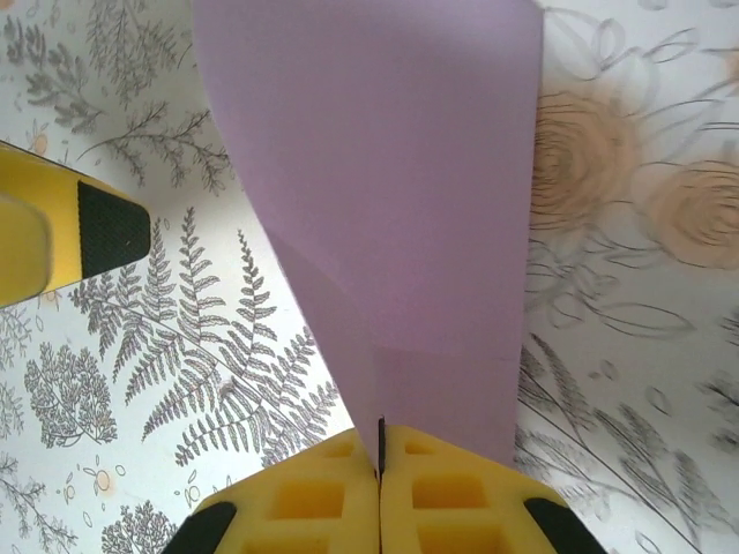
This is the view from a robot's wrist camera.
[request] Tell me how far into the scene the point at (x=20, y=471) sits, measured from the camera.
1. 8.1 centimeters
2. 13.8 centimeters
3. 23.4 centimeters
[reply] 3. 23.4 centimeters
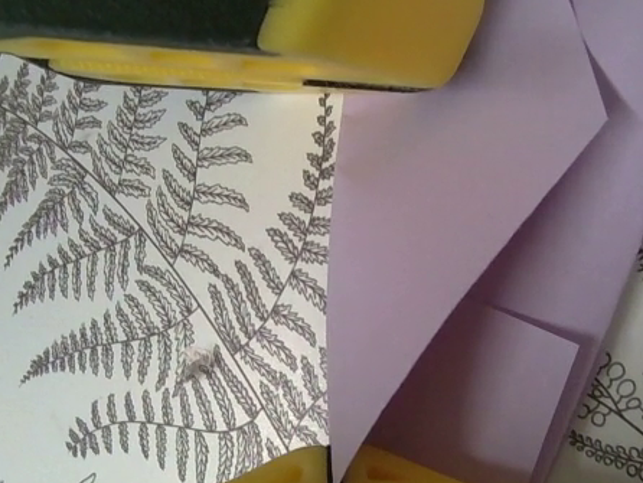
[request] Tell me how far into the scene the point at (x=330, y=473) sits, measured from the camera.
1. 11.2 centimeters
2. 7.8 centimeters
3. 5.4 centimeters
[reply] 2. 7.8 centimeters
